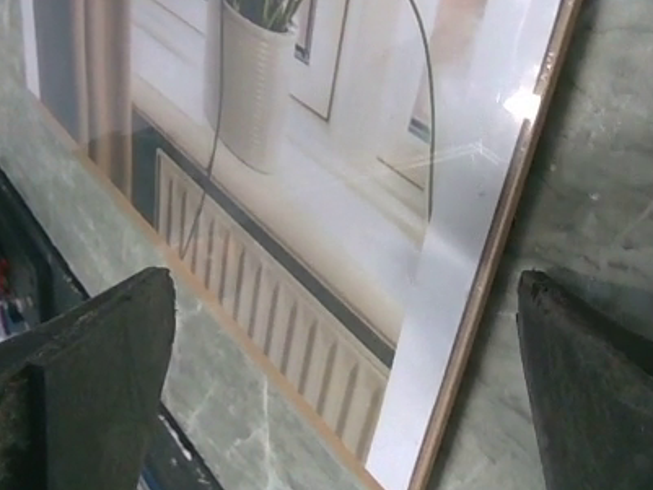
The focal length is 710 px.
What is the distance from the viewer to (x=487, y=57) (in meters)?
0.138

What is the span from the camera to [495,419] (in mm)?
171

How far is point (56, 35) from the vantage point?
335mm

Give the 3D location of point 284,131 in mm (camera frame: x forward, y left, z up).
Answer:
(202, 12, 33)

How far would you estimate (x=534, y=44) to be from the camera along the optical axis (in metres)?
0.129

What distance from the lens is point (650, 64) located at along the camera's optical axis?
11.6cm

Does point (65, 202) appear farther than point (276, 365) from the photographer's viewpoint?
Yes

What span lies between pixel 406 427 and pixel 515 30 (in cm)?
11.2

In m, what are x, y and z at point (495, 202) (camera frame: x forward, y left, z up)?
(0.147, -0.036, 0.009)

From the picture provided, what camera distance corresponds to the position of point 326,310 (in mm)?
212

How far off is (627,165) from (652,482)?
65 millimetres

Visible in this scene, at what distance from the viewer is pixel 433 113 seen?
15.4 centimetres

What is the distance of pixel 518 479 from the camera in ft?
0.560

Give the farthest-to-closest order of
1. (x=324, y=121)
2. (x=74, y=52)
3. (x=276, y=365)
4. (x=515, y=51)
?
(x=74, y=52) > (x=276, y=365) > (x=324, y=121) > (x=515, y=51)

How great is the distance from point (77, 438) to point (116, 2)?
0.686 feet

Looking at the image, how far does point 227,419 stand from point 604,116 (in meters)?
0.220

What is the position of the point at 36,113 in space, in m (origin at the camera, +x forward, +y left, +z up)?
(0.406, 0.164, 0.075)

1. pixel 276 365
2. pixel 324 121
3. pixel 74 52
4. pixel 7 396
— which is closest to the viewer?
pixel 7 396

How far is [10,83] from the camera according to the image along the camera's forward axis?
1.422ft

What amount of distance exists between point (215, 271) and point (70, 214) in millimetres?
171

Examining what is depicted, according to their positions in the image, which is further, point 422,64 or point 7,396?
point 422,64

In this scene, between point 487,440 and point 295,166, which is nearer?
point 487,440

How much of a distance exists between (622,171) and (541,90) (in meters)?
0.022
